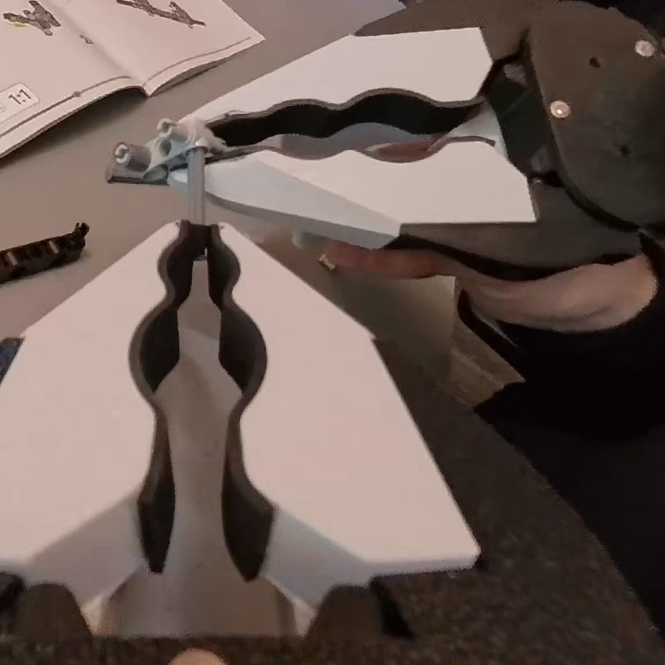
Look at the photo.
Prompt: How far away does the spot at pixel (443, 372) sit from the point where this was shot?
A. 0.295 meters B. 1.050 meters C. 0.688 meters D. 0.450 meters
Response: A.

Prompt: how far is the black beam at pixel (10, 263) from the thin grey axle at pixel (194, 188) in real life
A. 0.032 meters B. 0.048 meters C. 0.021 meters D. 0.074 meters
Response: D.

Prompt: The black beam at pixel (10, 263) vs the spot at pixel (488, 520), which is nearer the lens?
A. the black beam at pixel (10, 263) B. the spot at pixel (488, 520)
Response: B.

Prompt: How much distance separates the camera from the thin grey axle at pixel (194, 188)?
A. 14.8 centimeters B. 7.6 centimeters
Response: A.

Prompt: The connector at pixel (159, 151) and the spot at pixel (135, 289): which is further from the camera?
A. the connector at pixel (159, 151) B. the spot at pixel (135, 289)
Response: A.

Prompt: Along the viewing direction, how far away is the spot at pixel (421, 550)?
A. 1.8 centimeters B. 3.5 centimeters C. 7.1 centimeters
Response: C.

